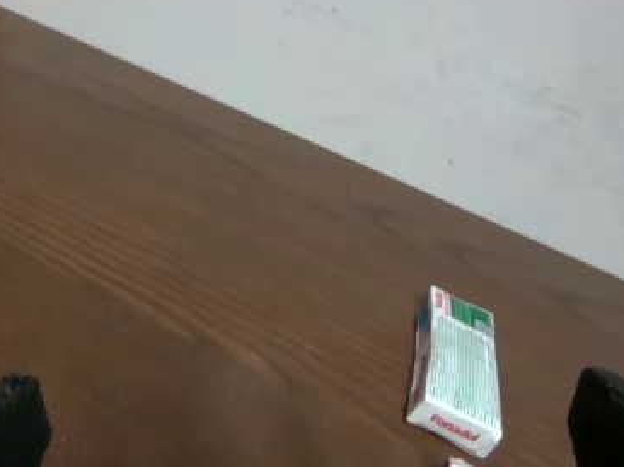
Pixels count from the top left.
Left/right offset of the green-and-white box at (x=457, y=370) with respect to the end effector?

Right: 0.099 metres

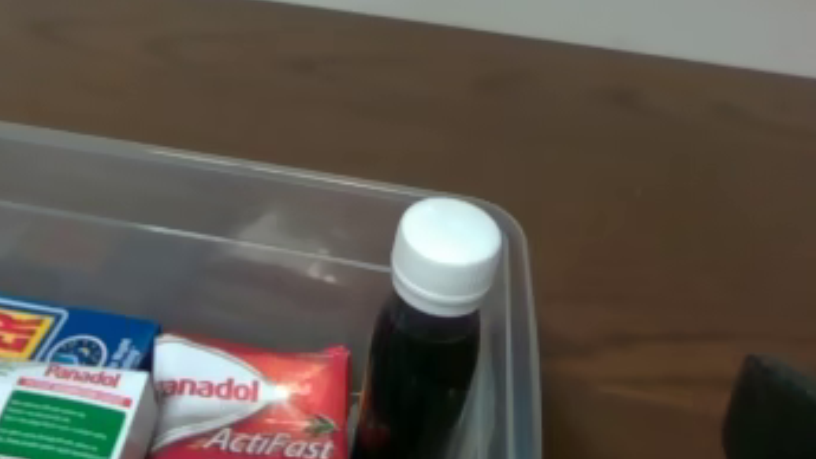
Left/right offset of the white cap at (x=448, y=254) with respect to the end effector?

Right: 0.027 metres

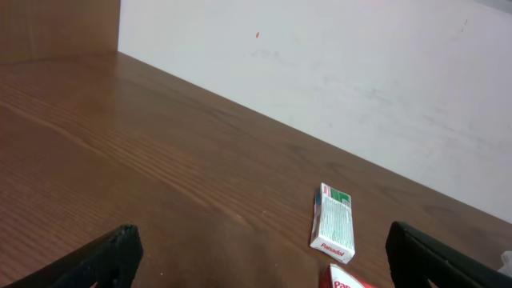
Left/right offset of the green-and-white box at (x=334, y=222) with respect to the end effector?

Right: 0.099 metres

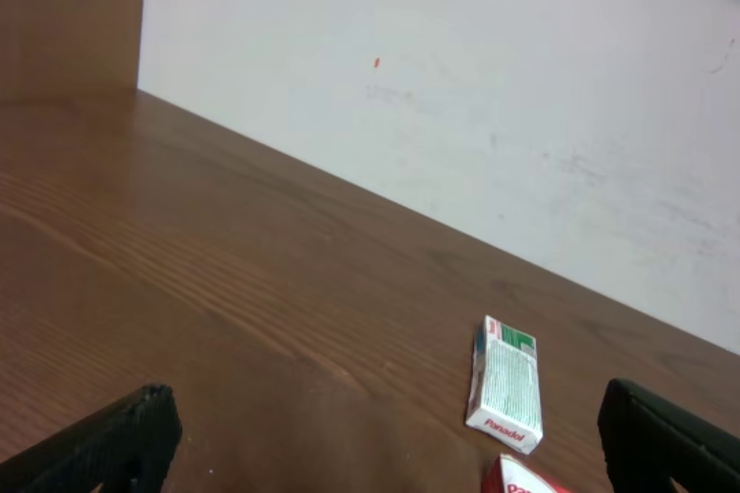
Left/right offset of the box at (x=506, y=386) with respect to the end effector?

Right: 0.097 metres

